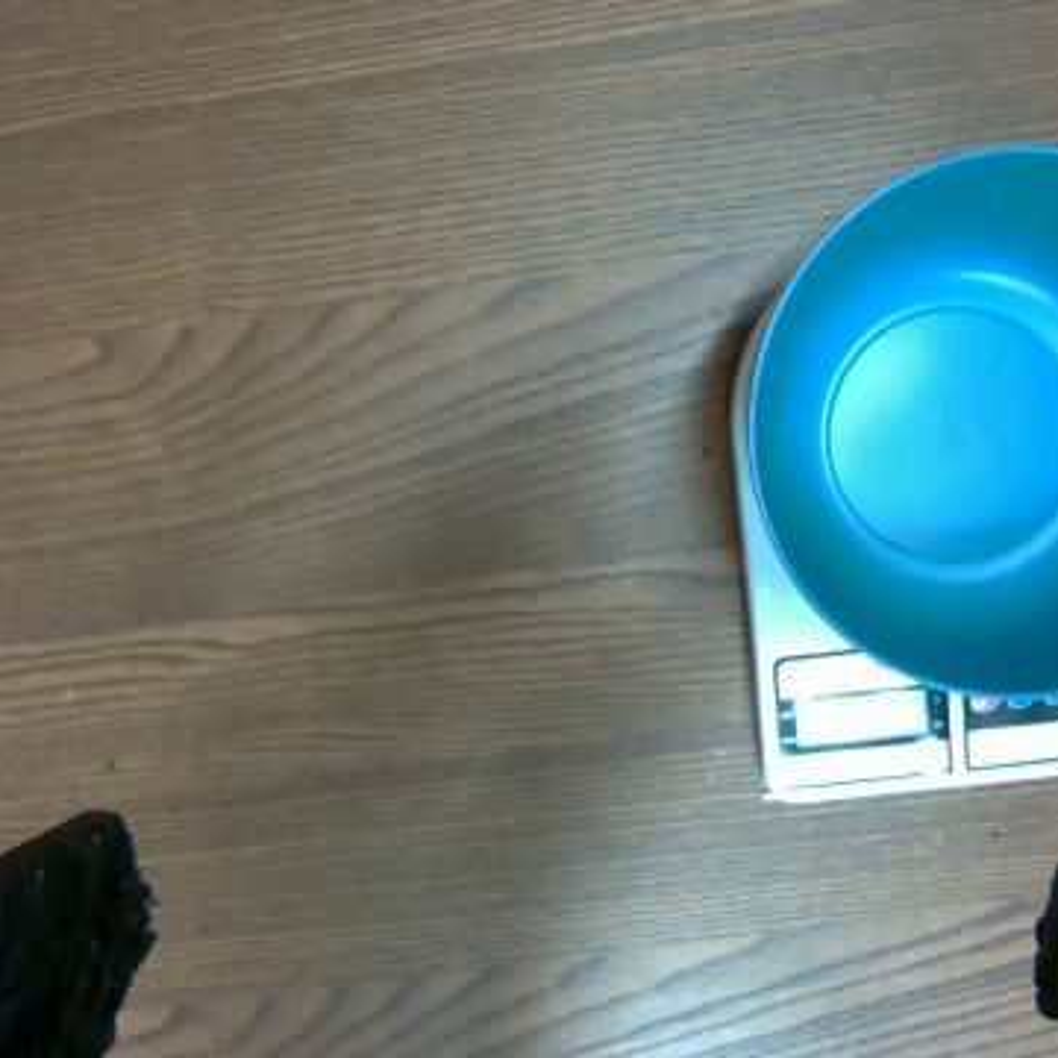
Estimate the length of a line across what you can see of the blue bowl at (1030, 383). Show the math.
Actual size ~ 16.7 cm
Opposite edges: (1025, 148), (1025, 695)
Apparent size = 695 - 148 = 547 px
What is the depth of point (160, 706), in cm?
39.7
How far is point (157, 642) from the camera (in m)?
0.396
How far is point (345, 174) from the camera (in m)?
0.387
